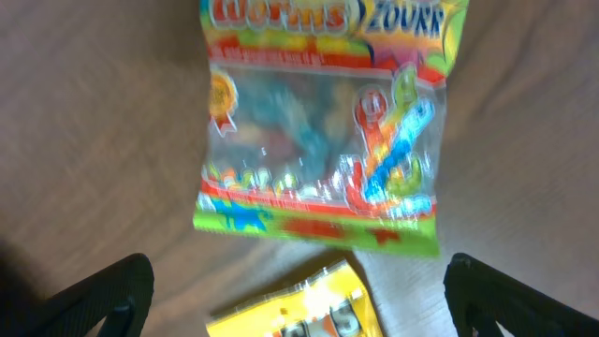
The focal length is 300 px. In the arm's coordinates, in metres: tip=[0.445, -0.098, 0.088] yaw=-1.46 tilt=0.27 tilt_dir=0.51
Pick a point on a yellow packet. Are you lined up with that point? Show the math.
Yellow packet: at (323, 308)
Spot straight below the gripper: (311, 207)
Error right in the image ≈ 0.007 m
Error up in the image ≈ -0.068 m
Image right, in the arm's axes = (cos(yaw), sin(yaw)) = (cos(-1.46), sin(-1.46)) = (0.111, -0.994)
Image up, in the arm's axes = (-sin(yaw), cos(yaw)) = (0.994, 0.111)
Move = error right × image right + error up × image up = 0.007 × (0.111, -0.994) + (-0.068) × (0.994, 0.111) = (-0.067, -0.015) m
Target = tip + move = (0.445, -0.098) + (-0.067, -0.015) = (0.378, -0.113) m
Length of the move = √((-0.067)² + (-0.015)²) = 0.069 m
Lined up (within 0.02 m)? 0.069 ≥ 0.02, so no
